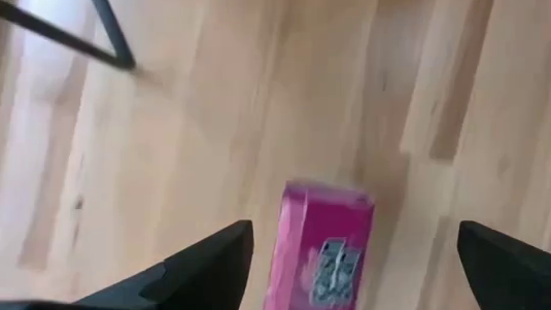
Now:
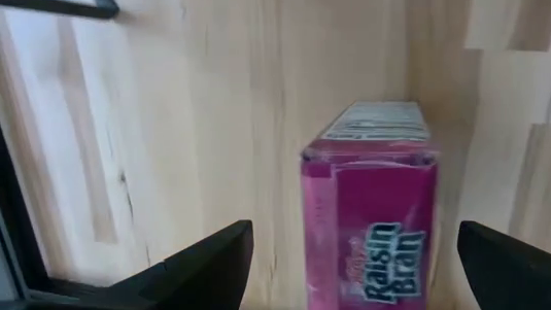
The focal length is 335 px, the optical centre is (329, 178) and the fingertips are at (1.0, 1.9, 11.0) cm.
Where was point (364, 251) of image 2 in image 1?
[317, 261]
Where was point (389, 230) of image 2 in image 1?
[338, 244]
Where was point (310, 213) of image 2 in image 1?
[284, 230]
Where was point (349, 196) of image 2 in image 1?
[313, 220]
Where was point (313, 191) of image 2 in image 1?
[289, 213]
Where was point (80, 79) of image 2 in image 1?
[74, 111]
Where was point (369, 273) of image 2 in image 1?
[318, 278]
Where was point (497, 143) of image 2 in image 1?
[415, 227]
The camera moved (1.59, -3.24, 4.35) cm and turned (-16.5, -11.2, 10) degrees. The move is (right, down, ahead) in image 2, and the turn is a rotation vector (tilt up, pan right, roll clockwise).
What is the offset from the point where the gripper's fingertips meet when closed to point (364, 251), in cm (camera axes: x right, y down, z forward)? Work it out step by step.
Match in image 1: (317, 261)
Lens distortion: small
Corrected for the turn = (317, 261) rotated by (16.5, 11.2, -10) degrees = (389, 159)
Parallax in y = 159 − 251 = -92 px
Pixels from centre = 159 − 178 = -19 px
Depth = (focal length × move down − pixels from centre × move ahead) ÷ parallax = (335 × (-3.24) − (-19) × 4.35) ÷ (-92) = (-1085.4 − (-82.65)) ÷ (-92) = -1002.75 ÷ (-92) = 10.9 cm
Right of the camera = (x − centre x) × depth ÷ focal length = (364 − 329) × 10.9 ÷ 335 = 1.1 cm
Down from the camera = (y − centre y) × depth ÷ focal length = (251 − 178) × 10.9 ÷ 335 = 2.4 cm
Offset = (right, down, depth) − fingertips = (1.1, 2.4, 10.9) − (1.0, 1.9, 11.0) = (0.1, 0.5, -0.1) cm
Between the fingers? yes
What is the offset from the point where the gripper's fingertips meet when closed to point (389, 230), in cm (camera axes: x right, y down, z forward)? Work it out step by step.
Match in image 1: (338, 244)
Lens distortion: small
Corrected for the turn = (338, 244) rotated by (16.5, 11.2, -10) degrees = (407, 139)
Parallax in y = 139 − 230 = -91 px
Pixels from centre = 139 − 178 = -39 px
Depth = (focal length × move down − pixels from centre × move ahead) ÷ parallax = (335 × (-3.24) − (-39) × 4.35) ÷ (-91) = (-1085.4 − (-169.65)) ÷ (-91) = -915.75 ÷ (-91) = 10.1 cm
Right of the camera = (x − centre x) × depth ÷ focal length = (389 − 329) × 10.1 ÷ 335 = 1.8 cm
Down from the camera = (y − centre y) × depth ÷ focal length = (230 − 178) × 10.1 ÷ 335 = 1.6 cm
Offset = (right, down, depth) − fingertips = (1.8, 1.6, 10.1) − (1.0, 1.9, 11.0) = (0.8, -0.3, -0.9) cm
Between the fingers? yes
